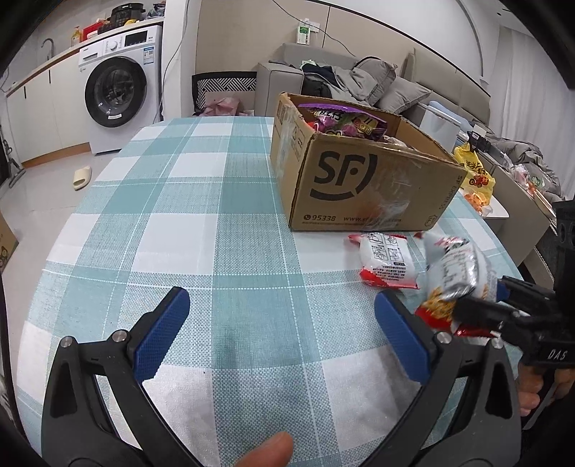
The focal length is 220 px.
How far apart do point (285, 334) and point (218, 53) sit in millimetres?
2418

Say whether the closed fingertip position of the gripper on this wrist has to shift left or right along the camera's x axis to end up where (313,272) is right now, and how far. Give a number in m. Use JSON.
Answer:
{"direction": "right", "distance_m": 0.033}

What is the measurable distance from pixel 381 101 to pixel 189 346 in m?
2.32

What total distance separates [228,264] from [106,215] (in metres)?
0.19

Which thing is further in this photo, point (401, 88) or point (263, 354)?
point (401, 88)

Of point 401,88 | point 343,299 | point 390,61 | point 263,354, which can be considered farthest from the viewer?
point 390,61

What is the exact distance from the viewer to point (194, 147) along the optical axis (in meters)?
0.40

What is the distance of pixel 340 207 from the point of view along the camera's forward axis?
0.24 meters

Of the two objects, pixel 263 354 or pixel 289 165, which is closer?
pixel 263 354

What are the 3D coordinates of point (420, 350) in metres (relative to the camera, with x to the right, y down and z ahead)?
(0.060, 0.054, 0.071)

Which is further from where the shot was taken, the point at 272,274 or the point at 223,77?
the point at 223,77

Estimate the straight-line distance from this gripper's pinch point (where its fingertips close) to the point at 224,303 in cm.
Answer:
8.3

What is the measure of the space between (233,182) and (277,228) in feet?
0.37

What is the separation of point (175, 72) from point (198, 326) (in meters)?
1.64

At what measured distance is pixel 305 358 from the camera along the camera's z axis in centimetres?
15.1

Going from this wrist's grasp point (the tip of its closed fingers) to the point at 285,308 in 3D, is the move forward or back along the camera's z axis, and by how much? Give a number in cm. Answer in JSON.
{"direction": "forward", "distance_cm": 5.9}

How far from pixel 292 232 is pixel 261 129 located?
1.141ft

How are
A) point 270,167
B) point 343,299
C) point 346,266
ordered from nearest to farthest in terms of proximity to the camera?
point 343,299 → point 346,266 → point 270,167

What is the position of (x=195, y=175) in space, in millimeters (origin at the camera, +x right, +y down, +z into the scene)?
(-136, -82, 326)

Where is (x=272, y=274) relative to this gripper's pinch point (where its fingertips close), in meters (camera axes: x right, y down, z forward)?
(-0.009, 0.013, 0.087)

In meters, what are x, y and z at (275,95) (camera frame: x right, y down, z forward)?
(-0.039, -0.812, 1.188)

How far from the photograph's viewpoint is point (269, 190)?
319mm

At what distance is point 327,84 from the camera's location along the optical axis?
4.266ft

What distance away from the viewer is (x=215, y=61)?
5.538 feet

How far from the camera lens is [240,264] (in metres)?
0.22

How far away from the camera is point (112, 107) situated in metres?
1.10

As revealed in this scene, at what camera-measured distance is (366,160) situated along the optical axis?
7.86 inches
